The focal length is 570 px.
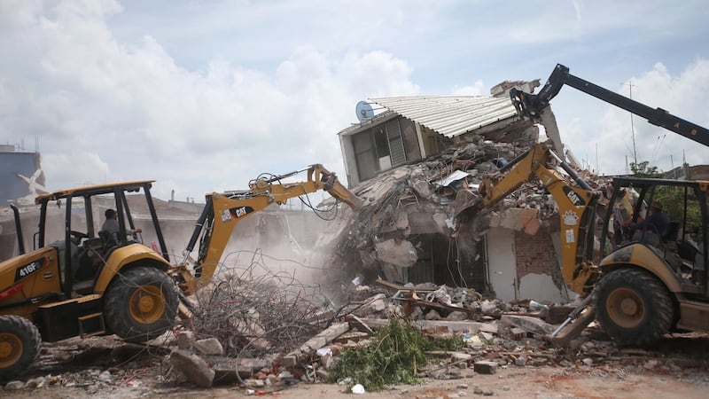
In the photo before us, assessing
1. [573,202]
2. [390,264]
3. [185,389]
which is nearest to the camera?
[185,389]

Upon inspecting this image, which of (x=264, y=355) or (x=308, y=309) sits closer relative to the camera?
(x=264, y=355)

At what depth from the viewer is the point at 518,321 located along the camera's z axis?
30.0 ft

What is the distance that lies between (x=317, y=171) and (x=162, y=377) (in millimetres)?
5110

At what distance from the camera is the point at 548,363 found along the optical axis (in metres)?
7.73

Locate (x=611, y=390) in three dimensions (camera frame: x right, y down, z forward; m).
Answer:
(2.88, 2.14, 6.38)

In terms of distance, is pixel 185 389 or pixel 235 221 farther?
pixel 235 221

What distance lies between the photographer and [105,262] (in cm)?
821

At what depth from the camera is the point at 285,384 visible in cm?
723

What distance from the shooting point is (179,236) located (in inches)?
856

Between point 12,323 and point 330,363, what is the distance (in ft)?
13.4

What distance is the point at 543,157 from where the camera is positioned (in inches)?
397

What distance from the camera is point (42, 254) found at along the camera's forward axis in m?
7.97

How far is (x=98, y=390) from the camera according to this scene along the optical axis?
718cm

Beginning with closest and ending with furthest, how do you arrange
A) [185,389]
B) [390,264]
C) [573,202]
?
[185,389]
[573,202]
[390,264]

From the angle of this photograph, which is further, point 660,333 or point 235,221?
point 235,221

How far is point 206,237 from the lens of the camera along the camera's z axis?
9930mm

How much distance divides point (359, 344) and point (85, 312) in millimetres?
3839

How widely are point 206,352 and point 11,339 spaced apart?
2.46 metres

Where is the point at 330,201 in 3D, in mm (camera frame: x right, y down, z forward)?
(-744, 68, 17359)

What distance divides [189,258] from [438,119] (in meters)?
10.1

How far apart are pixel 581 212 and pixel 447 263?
569 cm

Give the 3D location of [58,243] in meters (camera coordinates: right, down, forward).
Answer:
(-4.25, 0.63, 8.15)
